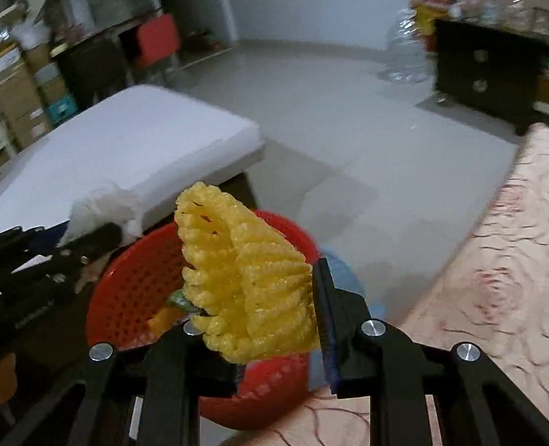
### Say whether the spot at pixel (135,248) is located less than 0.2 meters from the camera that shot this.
No

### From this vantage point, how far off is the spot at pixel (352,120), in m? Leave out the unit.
1.37

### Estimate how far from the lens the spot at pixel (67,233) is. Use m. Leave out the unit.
0.19

